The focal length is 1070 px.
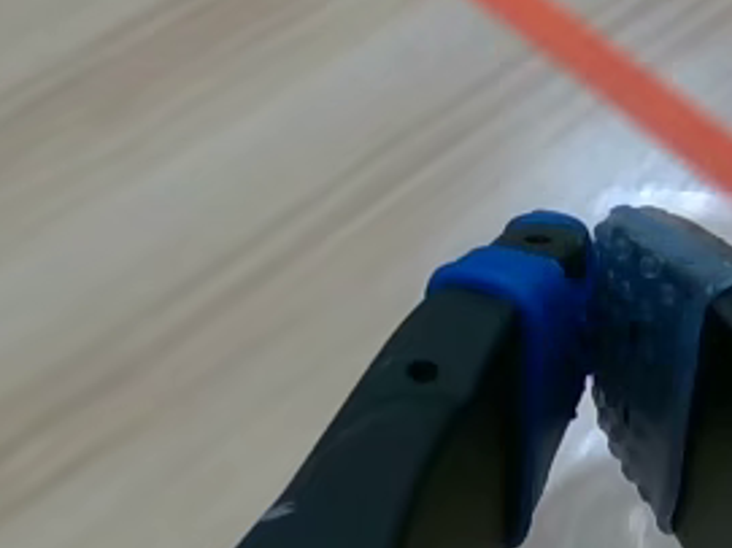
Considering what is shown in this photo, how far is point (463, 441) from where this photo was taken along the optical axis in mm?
86

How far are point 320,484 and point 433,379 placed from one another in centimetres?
1.8

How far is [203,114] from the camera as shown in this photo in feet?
1.236

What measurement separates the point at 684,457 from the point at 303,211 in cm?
24.9

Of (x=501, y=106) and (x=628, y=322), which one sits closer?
(x=628, y=322)

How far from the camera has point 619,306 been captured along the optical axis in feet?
0.351

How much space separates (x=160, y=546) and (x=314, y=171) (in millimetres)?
127

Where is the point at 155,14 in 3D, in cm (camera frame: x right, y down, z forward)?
(-7.9, -10.0, 41.4)

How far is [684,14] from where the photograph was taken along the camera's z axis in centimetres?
35.6

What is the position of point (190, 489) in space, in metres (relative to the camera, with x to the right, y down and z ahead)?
(-0.046, 0.057, 0.295)

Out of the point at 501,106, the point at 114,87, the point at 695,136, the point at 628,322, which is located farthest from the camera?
the point at 114,87

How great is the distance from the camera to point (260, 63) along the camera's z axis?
386mm

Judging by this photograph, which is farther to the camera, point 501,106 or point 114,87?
point 114,87

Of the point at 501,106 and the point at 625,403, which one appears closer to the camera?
the point at 625,403

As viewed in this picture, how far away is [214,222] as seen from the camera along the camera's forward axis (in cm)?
34.8

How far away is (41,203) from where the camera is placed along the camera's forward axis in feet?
1.209

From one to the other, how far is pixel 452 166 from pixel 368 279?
0.048 m

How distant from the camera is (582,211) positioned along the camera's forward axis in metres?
0.317

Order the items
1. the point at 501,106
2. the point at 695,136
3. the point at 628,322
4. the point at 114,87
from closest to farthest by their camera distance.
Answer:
the point at 628,322 → the point at 695,136 → the point at 501,106 → the point at 114,87

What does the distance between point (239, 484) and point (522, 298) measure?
8.03 inches

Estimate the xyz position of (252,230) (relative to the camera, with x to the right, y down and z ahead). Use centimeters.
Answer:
(-3.5, -1.4, 34.2)

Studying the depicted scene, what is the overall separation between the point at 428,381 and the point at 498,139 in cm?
26.1

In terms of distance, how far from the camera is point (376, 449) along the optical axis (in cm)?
8.1
